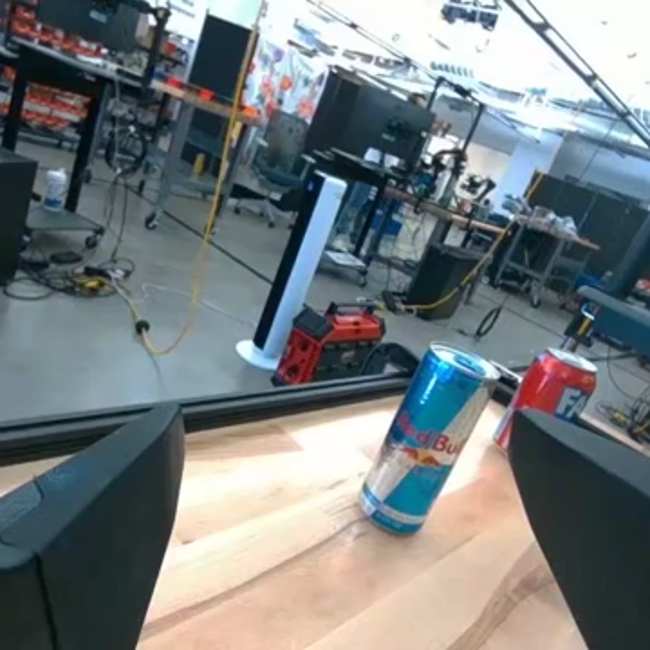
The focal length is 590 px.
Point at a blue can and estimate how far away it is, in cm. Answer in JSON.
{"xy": [425, 439], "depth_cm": 39.2}
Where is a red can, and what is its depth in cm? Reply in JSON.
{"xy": [547, 390], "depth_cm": 57.9}
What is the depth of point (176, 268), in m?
3.475
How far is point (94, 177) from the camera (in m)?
3.696
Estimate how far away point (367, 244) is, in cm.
515.4
